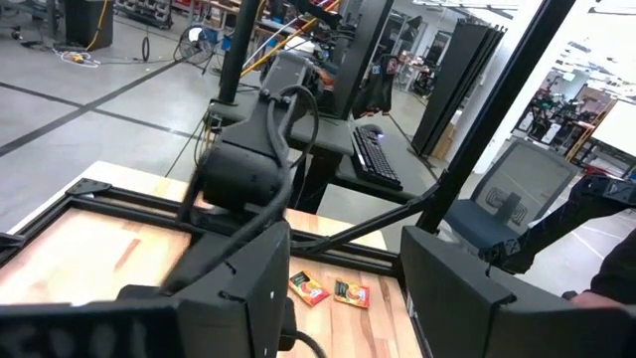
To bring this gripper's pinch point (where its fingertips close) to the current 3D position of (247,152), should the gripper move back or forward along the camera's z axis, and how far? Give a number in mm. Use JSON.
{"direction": "forward", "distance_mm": 157}

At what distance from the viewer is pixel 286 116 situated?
328 millimetres

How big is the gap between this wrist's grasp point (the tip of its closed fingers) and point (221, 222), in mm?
174

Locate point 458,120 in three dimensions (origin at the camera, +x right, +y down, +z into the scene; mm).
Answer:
(1635, -726, 3807)

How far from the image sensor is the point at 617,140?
162.68 inches

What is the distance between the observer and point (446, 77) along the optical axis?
11.676 feet

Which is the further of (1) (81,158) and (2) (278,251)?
(1) (81,158)

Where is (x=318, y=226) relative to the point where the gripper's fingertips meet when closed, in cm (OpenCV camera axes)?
(-1.6, 9.6, 73.0)

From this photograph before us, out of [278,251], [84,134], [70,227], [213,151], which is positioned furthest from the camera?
[84,134]

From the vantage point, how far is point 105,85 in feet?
10.279

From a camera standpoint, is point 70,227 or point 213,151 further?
point 70,227

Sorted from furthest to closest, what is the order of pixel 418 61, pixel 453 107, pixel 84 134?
pixel 418 61
pixel 453 107
pixel 84 134

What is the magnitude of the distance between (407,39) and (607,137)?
9.735 ft

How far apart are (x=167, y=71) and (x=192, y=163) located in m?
2.219

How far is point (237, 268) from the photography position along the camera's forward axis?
2.87 inches

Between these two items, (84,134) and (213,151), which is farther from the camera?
(84,134)

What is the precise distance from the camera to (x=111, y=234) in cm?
60.9

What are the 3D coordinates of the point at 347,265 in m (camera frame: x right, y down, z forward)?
(0.061, 0.191, 0.743)

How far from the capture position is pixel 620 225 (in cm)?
452.2

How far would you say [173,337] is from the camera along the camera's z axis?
3.7 cm

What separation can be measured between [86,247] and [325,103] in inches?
31.90

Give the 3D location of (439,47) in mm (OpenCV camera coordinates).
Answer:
(1781, -2018, 4793)

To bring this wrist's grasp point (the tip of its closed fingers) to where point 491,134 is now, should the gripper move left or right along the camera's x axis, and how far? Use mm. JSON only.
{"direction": "right", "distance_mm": 307}

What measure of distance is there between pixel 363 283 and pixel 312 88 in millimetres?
462

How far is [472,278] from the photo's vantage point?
0.227ft

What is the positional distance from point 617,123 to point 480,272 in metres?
5.605

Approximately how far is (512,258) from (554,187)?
5.679 feet
